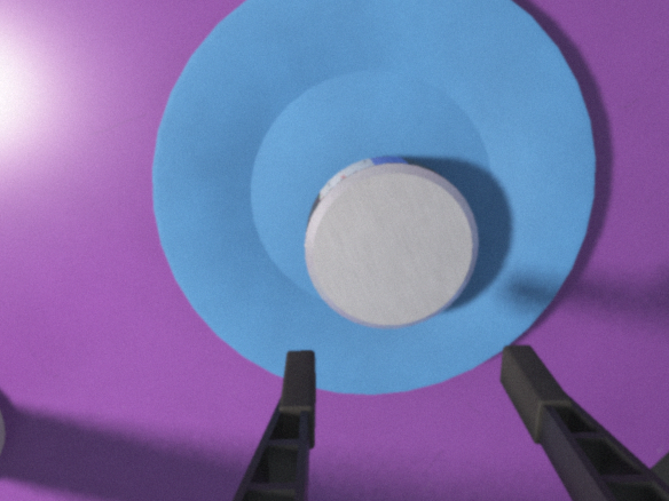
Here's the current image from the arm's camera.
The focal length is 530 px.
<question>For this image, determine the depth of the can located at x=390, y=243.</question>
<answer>approximately 257 mm</answer>
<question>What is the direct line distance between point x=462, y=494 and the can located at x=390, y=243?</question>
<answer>approximately 197 mm</answer>
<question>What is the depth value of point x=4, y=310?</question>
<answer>approximately 304 mm</answer>
